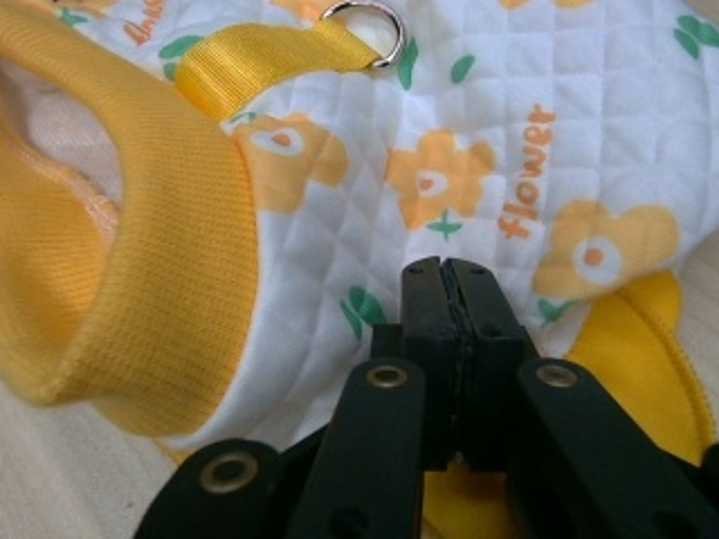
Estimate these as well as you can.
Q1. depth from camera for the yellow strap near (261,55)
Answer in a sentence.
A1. It's about 11.2 cm away.

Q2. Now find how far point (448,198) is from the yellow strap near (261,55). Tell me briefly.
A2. roughly 5.5 cm

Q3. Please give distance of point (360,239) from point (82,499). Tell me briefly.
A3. About 8.2 cm.

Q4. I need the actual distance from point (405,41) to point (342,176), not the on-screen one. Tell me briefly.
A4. About 3.9 cm apart.

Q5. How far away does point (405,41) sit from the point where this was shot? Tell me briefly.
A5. Roughly 11.7 cm from the viewpoint.

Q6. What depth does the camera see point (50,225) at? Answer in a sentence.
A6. It's 10.0 cm away.

